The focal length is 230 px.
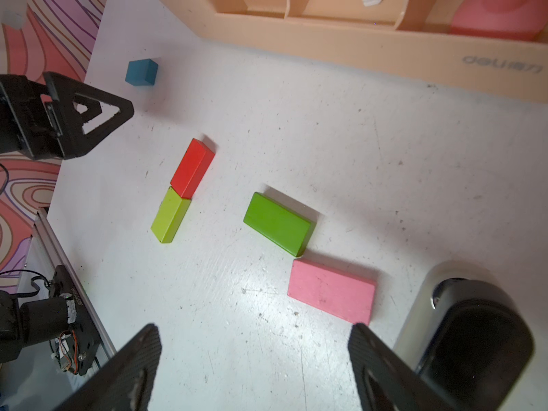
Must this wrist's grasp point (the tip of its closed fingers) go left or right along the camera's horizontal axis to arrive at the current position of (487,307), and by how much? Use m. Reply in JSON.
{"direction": "right", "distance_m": 0.092}

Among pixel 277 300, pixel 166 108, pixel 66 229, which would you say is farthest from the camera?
pixel 66 229

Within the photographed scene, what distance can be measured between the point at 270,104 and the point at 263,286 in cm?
16.5

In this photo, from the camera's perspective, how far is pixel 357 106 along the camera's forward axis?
0.191 m

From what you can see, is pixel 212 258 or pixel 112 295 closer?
pixel 212 258

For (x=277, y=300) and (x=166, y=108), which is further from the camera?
(x=166, y=108)

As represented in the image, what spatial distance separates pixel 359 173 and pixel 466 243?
78 millimetres

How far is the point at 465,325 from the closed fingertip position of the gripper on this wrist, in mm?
87

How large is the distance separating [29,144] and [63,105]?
45 millimetres

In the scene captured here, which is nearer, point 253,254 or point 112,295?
point 253,254

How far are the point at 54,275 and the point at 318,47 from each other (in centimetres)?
54.7

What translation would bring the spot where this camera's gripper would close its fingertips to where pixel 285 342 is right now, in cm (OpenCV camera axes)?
(1.5, 6.0, 10.6)

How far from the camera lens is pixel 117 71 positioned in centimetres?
39.2

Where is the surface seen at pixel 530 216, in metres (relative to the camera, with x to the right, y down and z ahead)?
(0.145, 0.006, 0.141)

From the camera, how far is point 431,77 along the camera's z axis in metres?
0.154

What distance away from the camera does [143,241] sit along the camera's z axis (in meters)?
0.307

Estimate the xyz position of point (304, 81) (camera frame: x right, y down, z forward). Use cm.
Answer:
(2.7, -10.7, 21.5)

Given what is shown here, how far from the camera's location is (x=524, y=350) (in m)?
0.094

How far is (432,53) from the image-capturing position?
0.136 metres

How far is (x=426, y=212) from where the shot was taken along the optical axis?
16.3 centimetres

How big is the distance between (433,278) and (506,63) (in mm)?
114

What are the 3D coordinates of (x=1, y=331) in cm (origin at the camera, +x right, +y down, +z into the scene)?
(-36.4, 15.6, 28.0)

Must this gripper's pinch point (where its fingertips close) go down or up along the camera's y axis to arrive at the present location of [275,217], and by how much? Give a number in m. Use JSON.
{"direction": "up", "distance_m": 0.041}

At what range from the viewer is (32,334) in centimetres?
31.6

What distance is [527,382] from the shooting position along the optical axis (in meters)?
0.135

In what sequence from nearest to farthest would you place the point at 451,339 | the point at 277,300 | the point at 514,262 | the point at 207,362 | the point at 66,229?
1. the point at 451,339
2. the point at 514,262
3. the point at 277,300
4. the point at 207,362
5. the point at 66,229

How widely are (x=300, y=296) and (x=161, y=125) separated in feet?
0.914
